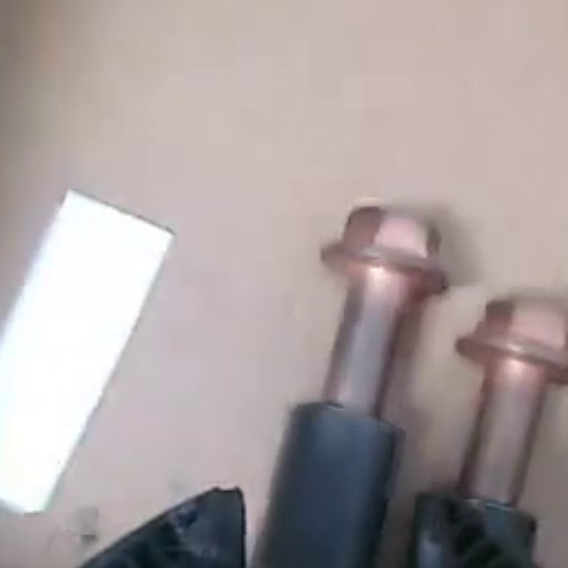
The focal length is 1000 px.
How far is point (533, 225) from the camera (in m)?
0.175
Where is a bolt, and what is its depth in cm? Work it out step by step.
Location: (522, 340)
Endpoints: (522, 298), (522, 487)
Span in pixels = 487 - 298 = 189 px
Actual span ~ 2.9 cm
Depth = focal length * actual span / span in pixels = 1000 * 2.9 / 189 = 15.3 cm
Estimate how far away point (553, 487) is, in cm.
16.7
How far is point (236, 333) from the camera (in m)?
0.168
